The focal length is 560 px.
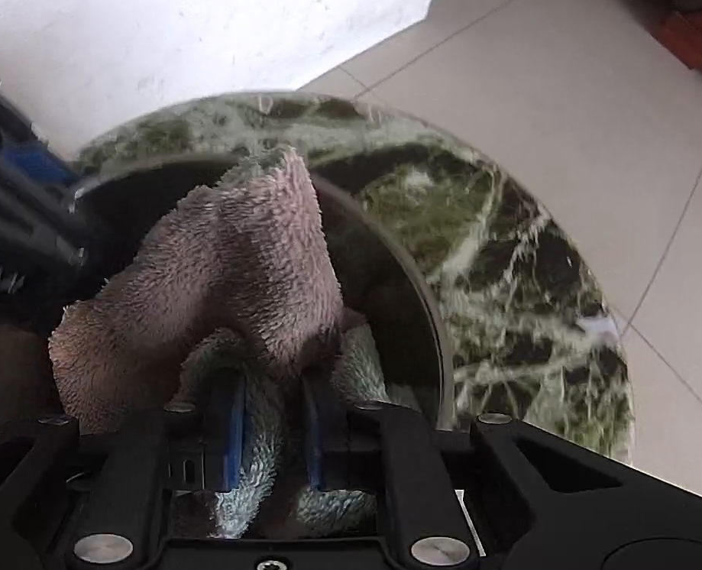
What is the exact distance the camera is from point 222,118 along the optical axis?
0.260m

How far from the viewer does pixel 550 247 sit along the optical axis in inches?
10.55

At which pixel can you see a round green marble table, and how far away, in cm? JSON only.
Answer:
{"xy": [528, 270], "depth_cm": 26.0}

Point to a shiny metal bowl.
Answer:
[387,270]

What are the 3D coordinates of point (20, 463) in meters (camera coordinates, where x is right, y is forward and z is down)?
(-0.050, 0.075, 0.029)

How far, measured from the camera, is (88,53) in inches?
21.21

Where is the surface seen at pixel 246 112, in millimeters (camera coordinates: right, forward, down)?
(-50, 264, -83)

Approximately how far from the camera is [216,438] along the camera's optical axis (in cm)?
10.4

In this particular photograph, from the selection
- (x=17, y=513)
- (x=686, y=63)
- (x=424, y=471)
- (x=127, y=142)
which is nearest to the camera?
(x=17, y=513)

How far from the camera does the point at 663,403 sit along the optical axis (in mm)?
855

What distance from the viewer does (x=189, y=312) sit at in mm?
139

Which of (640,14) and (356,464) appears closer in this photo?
(356,464)

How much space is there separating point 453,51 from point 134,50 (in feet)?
2.391

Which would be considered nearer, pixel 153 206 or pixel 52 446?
pixel 52 446

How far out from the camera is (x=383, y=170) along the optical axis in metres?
0.266

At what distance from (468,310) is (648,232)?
3.086 ft

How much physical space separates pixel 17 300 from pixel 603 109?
4.208 ft

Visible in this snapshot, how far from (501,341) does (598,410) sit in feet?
0.187

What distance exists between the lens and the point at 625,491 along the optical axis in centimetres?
7.3
